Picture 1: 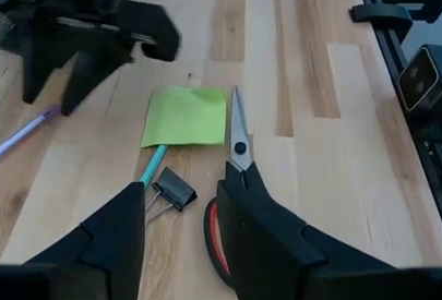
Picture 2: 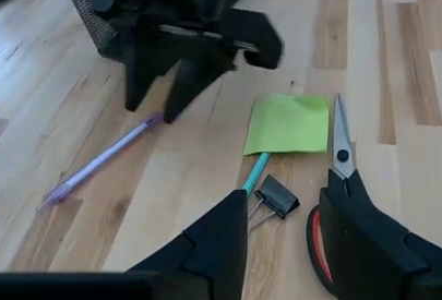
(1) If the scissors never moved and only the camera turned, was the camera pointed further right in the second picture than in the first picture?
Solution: no
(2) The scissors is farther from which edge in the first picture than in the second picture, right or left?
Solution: right
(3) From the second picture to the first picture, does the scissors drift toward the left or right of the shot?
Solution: left
